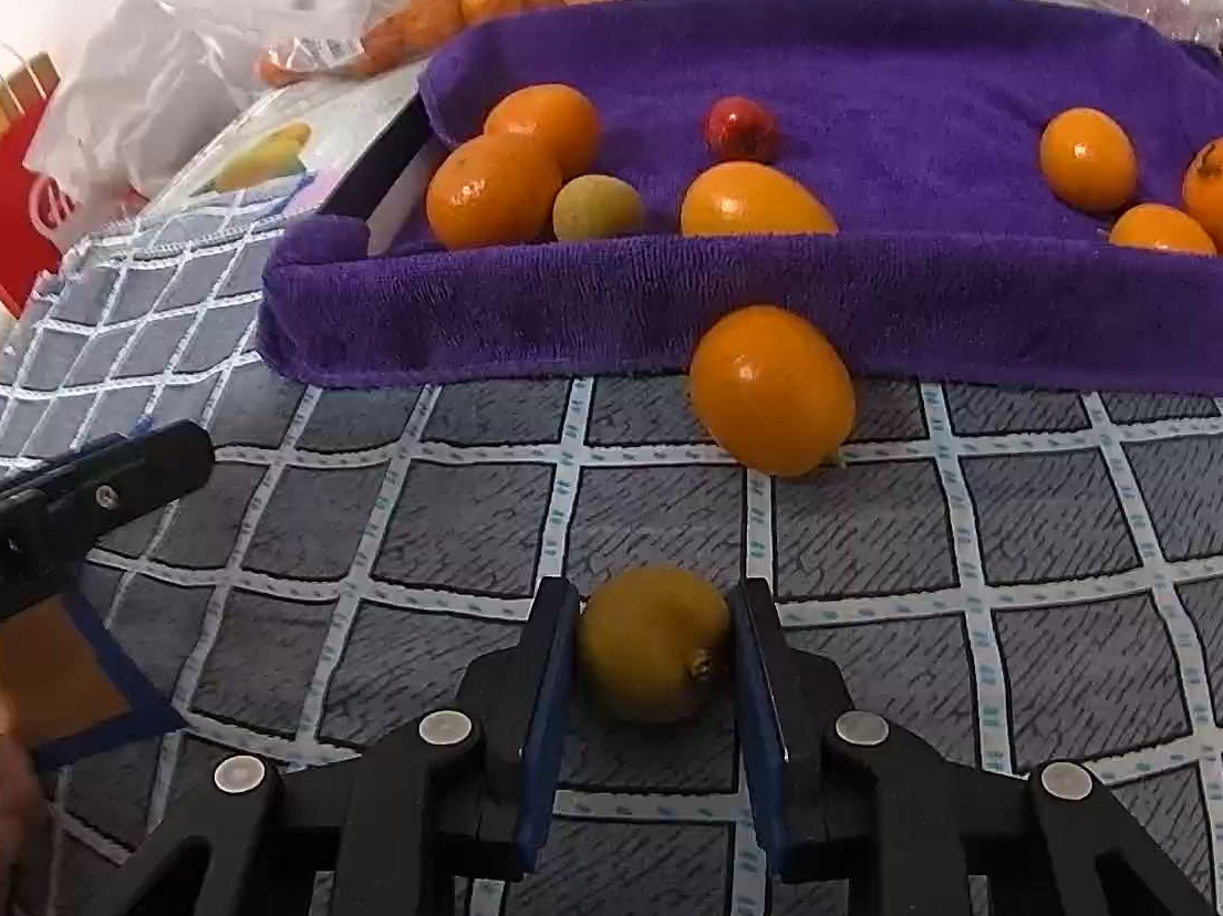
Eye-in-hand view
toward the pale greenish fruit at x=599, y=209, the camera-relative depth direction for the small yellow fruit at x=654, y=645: farther
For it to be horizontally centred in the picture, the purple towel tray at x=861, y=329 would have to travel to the left.
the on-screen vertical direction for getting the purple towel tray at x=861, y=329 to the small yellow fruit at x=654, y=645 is down
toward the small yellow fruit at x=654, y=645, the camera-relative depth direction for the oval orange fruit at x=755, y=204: closer
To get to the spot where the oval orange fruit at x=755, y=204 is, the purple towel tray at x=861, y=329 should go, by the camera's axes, 0.8 inches left, 1.3 inches up and 0.6 inches forward.
